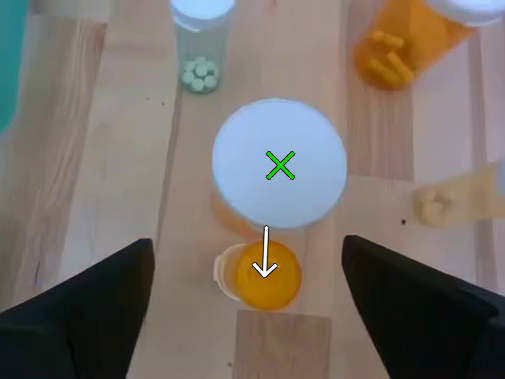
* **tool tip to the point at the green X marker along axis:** 1.1 cm
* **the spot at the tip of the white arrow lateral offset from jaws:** 0.6 cm right
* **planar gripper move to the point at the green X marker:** 1.1 cm right, 2.6 cm up
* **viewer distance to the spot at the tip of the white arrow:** 10.8 cm
